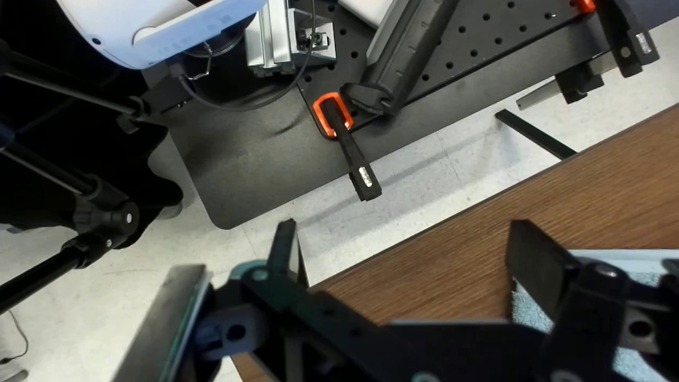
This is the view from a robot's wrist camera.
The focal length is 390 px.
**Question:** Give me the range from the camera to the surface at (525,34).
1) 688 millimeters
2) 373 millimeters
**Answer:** 2) 373 millimeters

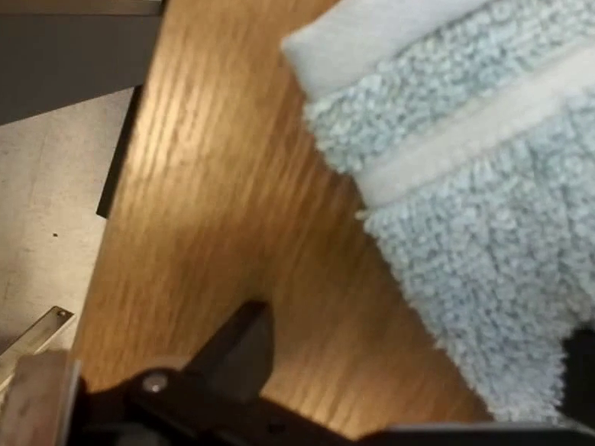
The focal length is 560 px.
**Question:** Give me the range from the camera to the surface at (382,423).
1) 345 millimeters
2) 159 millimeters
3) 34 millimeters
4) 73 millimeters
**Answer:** 2) 159 millimeters

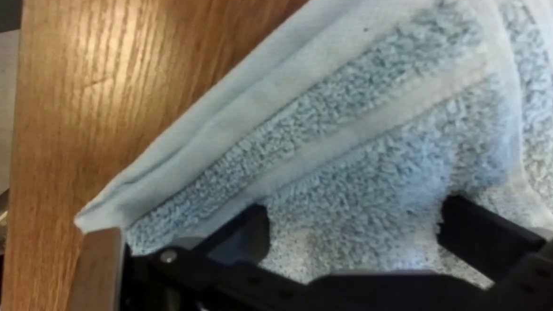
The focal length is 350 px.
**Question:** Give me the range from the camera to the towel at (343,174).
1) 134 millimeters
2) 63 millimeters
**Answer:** 1) 134 millimeters

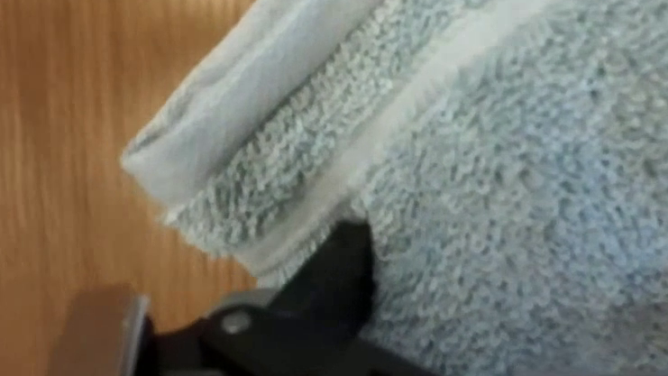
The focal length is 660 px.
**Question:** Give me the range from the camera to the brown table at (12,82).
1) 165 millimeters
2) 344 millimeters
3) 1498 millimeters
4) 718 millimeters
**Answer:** 1) 165 millimeters

